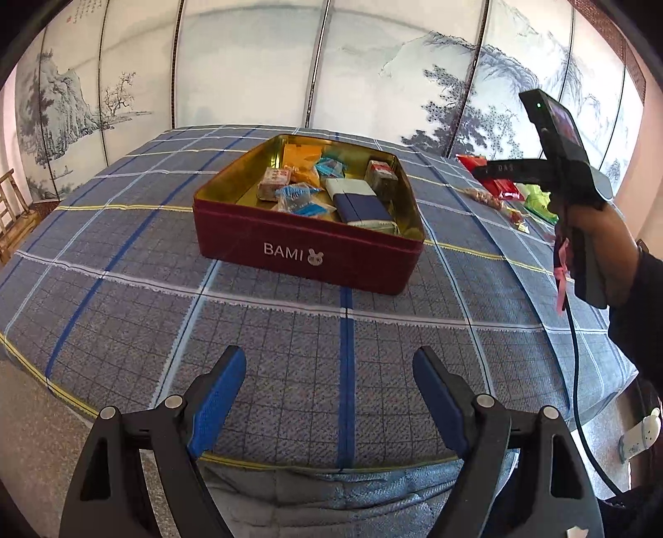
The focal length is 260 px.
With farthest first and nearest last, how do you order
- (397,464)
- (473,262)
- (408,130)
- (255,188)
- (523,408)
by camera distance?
(408,130)
(255,188)
(473,262)
(523,408)
(397,464)

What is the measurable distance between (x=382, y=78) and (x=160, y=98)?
2.569 ft

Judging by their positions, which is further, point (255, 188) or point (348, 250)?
point (255, 188)

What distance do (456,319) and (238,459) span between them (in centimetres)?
18.2

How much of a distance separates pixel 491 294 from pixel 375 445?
7.39 inches

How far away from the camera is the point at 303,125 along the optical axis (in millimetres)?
725

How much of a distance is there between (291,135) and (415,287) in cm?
28.2

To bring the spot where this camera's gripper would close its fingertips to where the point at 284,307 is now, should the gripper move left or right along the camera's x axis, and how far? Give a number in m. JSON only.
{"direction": "left", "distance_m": 0.030}

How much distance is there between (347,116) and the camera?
0.703 meters

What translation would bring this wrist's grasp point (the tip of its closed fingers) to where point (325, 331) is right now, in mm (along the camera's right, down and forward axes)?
(-2, -2, 32)

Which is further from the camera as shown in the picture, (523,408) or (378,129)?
(378,129)

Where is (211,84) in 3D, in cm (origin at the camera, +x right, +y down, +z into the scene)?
(-39.3, -65.3, 58.8)

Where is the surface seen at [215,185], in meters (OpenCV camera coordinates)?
(-0.099, -0.083, 0.194)

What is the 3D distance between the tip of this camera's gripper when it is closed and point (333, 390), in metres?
0.026

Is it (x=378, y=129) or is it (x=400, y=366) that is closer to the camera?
(x=400, y=366)

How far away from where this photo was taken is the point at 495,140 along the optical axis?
70.9 cm

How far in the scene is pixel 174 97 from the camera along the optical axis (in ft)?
1.947

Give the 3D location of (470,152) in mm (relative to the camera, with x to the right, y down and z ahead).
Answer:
(520, -477, 757)

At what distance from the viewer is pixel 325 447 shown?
10.9 centimetres

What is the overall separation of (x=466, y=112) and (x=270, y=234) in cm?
88.8

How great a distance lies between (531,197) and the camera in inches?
18.49

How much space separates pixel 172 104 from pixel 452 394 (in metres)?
1.047

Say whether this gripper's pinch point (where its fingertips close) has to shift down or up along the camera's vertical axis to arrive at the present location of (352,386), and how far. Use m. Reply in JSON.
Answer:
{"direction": "down", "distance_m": 0.026}

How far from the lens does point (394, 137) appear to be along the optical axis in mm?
745

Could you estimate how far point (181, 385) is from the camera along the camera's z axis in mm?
116

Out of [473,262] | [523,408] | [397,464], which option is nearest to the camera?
[397,464]

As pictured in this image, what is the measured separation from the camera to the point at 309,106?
67.6cm
